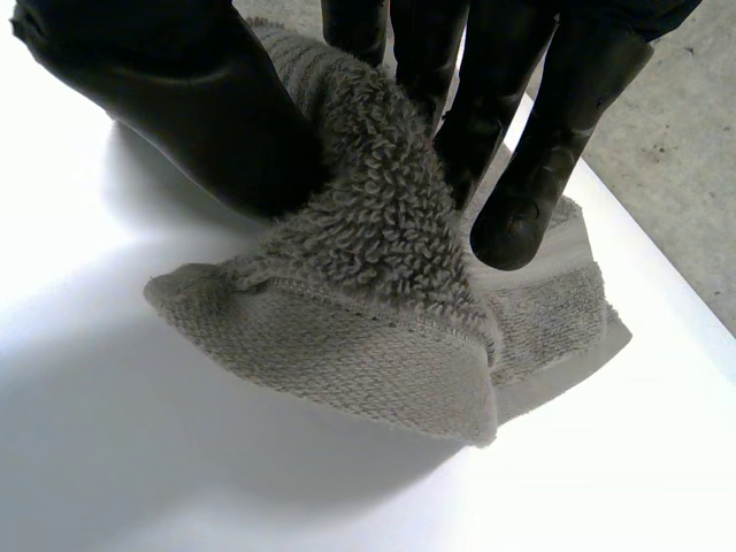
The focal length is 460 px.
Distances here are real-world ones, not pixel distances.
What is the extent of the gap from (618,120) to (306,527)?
0.635 m

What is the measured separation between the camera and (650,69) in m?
0.572

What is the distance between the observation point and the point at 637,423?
0.318 m

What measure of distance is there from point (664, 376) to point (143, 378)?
1.286 ft

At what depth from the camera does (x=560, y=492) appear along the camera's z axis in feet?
0.839

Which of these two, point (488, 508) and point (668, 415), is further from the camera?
point (668, 415)

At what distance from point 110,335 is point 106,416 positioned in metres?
0.035

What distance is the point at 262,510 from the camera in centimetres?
18.8

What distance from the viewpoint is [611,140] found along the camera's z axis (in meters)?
0.616

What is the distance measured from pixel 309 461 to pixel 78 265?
0.140 metres

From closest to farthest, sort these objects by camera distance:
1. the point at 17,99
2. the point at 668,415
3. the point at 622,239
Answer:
the point at 17,99, the point at 668,415, the point at 622,239

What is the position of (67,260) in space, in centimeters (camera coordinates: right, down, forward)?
(-13.7, -0.5, 20.8)

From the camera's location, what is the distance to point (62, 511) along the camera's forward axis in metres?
0.160

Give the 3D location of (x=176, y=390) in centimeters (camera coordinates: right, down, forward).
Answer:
(-8.1, 5.1, 19.5)

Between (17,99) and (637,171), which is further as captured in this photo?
(637,171)

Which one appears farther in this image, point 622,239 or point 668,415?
point 622,239

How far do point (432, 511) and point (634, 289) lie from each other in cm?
35.5

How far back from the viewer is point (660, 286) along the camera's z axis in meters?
0.507

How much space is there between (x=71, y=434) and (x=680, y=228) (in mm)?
676

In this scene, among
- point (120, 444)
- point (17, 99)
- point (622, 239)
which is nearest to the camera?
point (120, 444)

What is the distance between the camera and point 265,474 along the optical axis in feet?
0.639

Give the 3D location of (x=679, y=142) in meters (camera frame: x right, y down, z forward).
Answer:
(0.398, -0.165, 0.567)

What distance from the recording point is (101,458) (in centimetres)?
17.3
